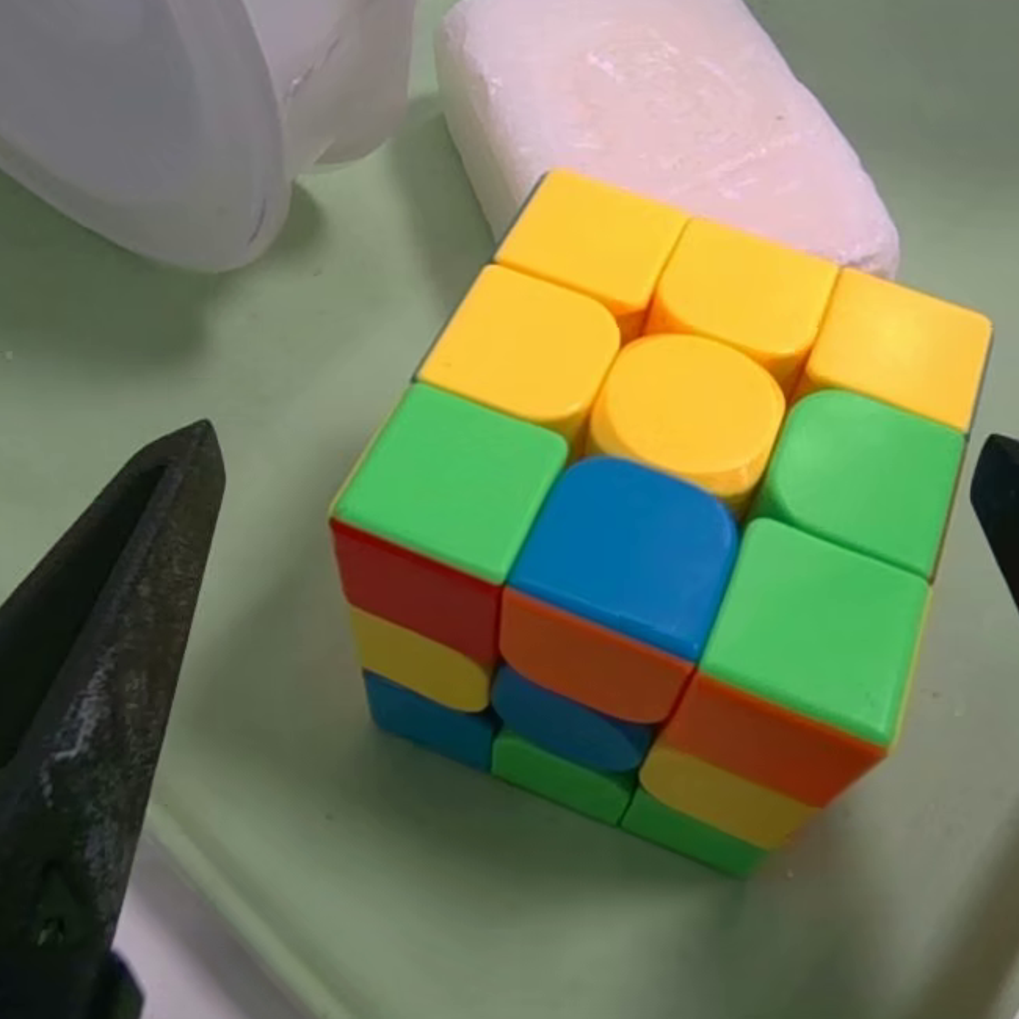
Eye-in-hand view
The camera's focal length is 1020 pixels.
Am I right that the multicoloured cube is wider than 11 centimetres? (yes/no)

No.

